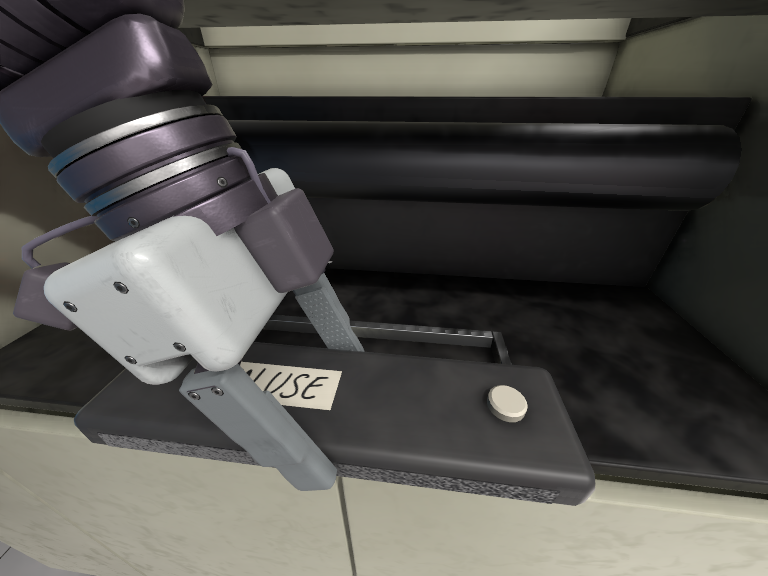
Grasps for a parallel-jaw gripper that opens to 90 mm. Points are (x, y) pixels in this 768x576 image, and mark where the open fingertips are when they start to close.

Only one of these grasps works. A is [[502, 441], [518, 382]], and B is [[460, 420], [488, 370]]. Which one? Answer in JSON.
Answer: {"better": "A", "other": "slips"}

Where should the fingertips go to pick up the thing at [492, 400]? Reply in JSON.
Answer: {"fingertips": [[470, 389], [544, 425]]}

